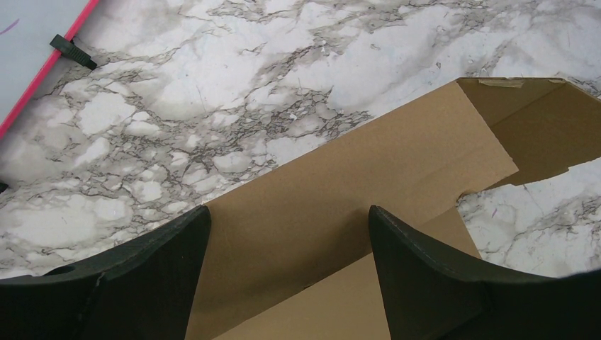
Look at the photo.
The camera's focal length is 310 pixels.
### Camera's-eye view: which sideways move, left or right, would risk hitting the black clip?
Left.

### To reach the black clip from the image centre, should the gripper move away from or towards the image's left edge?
Towards.

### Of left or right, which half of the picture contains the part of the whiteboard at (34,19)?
Left.

